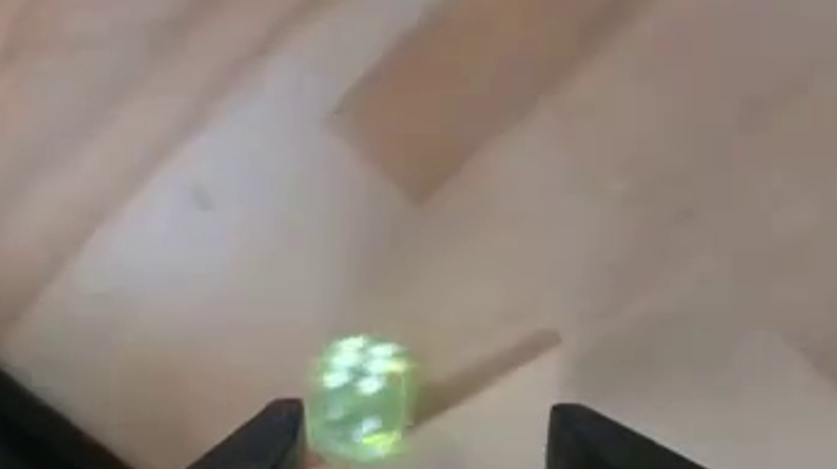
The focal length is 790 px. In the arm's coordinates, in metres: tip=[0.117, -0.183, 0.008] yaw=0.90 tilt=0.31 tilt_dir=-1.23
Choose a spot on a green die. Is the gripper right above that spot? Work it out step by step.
Green die: pixel (363, 397)
Spot straight below the gripper: (429, 384)
Gap right in the picture ~ -0.008 m
Gap up in the picture ~ 0.001 m
Picture right, in the arm's axes = (cos(yaw), sin(yaw)) = (cos(0.90), sin(0.90)) = (0.622, 0.783)
Picture up, in the arm's axes = (-sin(yaw), cos(yaw)) = (-0.783, 0.622)
Move = gap right * picture right + gap up * picture up = -0.008 * (0.622, 0.783) + 0.001 * (-0.783, 0.622) = (-0.006, -0.006) m
Target = tip + move = (0.117, -0.183) + (-0.006, -0.006) = (0.111, -0.189) m
Distance to move = sqrt((-0.006)**2 + (-0.006)**2) = 0.008 m
Lined up (within 0.02 m)? 0.008 < 0.02, so yes
